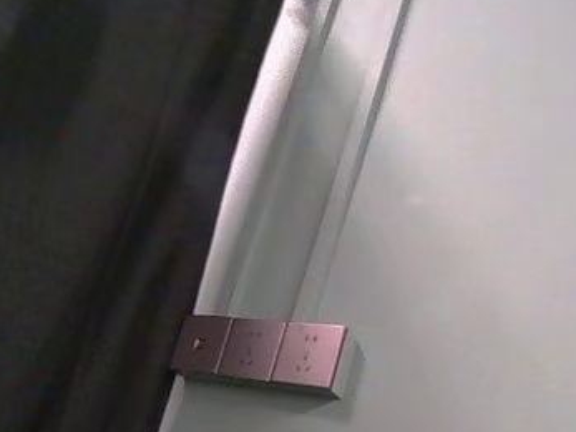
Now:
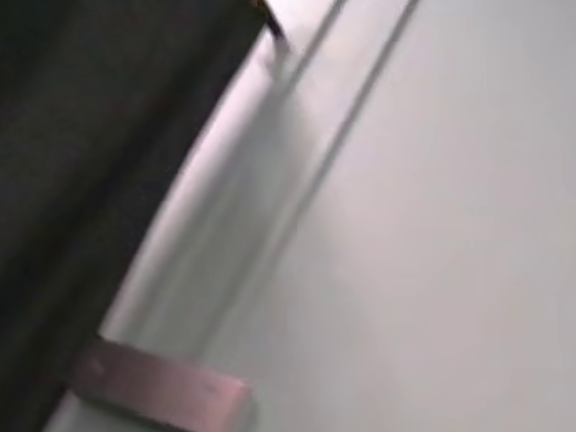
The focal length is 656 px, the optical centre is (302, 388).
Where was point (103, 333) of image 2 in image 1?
[198, 310]
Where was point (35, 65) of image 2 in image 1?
[82, 62]
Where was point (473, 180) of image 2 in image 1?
[537, 69]
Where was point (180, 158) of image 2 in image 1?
[233, 127]
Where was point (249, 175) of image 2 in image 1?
[304, 127]
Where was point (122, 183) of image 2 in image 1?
[184, 162]
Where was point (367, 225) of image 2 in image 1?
[434, 144]
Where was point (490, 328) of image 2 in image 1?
out of view
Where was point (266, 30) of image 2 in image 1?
out of view
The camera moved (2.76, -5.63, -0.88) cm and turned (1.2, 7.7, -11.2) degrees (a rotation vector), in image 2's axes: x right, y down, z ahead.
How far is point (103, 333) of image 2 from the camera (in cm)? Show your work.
In image 1: (198, 310)
Lens distortion: small
Corrected for the turn = (198, 310) rotated by (-1.2, -7.7, 11.2) degrees = (123, 294)
Shift in y = 294 − 333 = -39 px
Pixels from centre = 294 − 388 = -94 px
Depth = (focal length × move down − pixels from centre × move ahead) ÷ shift = (656 × (-5.63) − (-94) × (-0.88)) ÷ (-39) = (-3693.28 − 82.72) ÷ (-39) = -3776 ÷ (-39) = 96.8 cm
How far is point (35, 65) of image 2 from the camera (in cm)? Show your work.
In image 1: (82, 62)
Lens distortion: small
Corrected for the turn = (82, 62) rotated by (-1.2, -7.7, 11.2) degrees = (53, 17)
Shift in y = 17 − 65 = -48 px
Pixels from centre = 17 − 388 = -371 px
Depth = (focal length × move down − pixels from centre × move ahead) ÷ shift = (656 × (-5.63) − (-371) × (-0.88)) ÷ (-48) = (-3693.28 − 326.48) ÷ (-48) = -4019.76 ÷ (-48) = 83.7 cm
